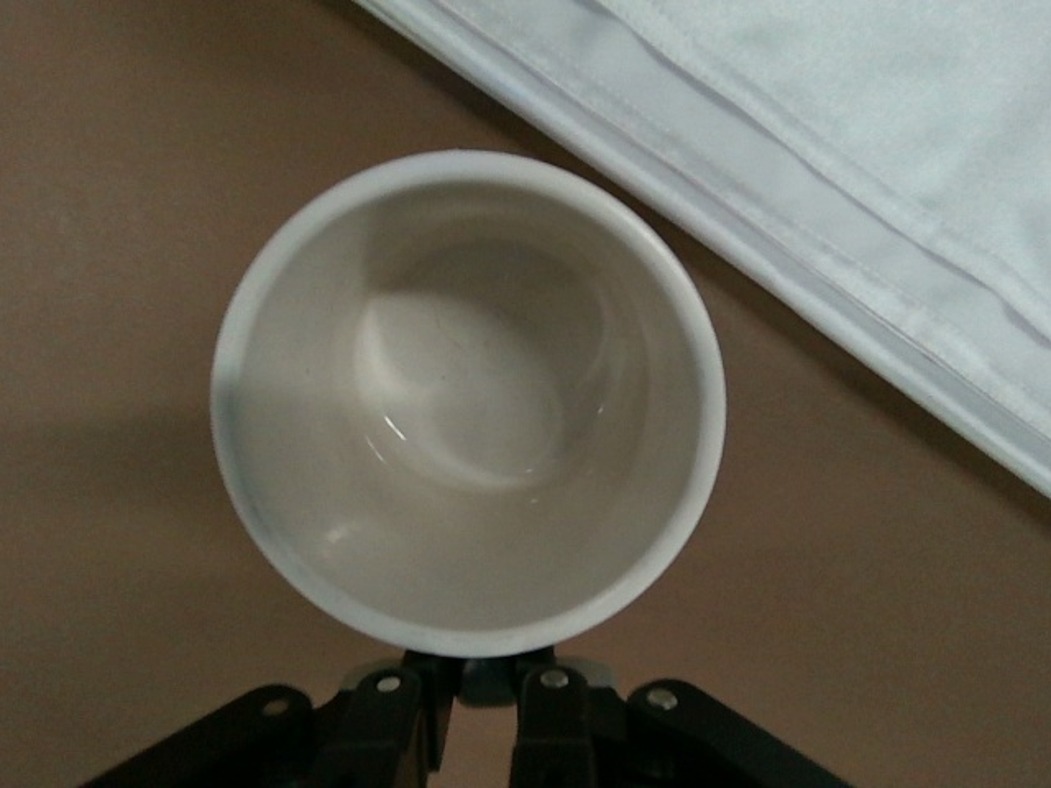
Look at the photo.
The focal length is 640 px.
From which side should air be blown at the cloth seen at [851, 148] to move it away from the photo's middle, right or left?
left

Would the cloth seen at [851, 148] be cut away before the middle if you cropped the photo bit by bit from its right side?
yes

